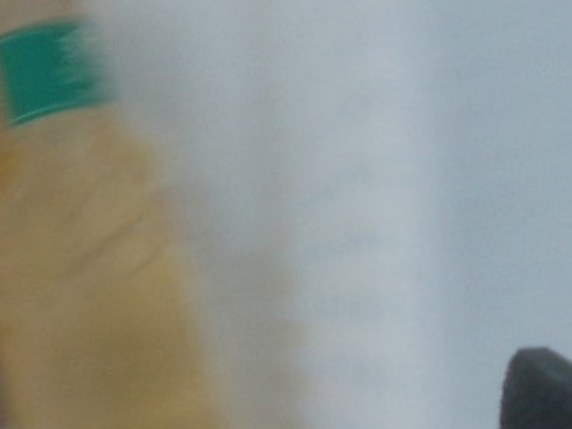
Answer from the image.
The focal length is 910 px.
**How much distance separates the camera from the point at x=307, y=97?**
About 32.3 cm

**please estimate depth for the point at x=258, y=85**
About 31.6 cm

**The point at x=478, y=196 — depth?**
About 32.8 cm

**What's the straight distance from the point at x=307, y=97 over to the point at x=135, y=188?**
About 10.0 cm

